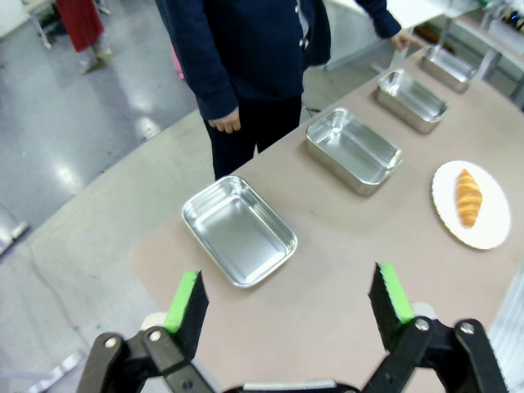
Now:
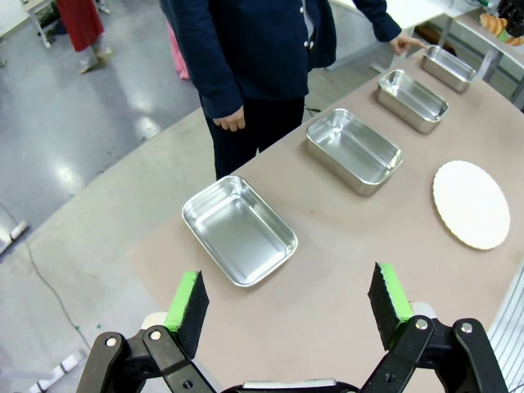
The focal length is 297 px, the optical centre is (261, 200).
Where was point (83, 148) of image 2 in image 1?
[83, 149]
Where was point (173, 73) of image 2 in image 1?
[172, 73]
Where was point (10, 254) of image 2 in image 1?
[10, 254]
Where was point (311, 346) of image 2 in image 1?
[311, 346]
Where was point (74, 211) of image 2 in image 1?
[74, 212]
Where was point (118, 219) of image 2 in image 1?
[118, 220]
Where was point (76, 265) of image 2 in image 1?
[76, 266]
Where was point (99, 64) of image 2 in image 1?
[99, 64]
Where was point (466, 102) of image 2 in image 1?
[465, 102]
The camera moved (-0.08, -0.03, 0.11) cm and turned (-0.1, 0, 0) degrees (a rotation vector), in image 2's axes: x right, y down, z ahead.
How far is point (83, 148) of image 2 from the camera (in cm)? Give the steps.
Match in image 1: (83, 149)
Lens distortion: too large to triangulate
Estimated depth ≈ 183.9 cm
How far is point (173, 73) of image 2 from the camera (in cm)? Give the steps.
Match in image 1: (172, 73)
Lens distortion: too large to triangulate
Estimated depth ≈ 221.0 cm
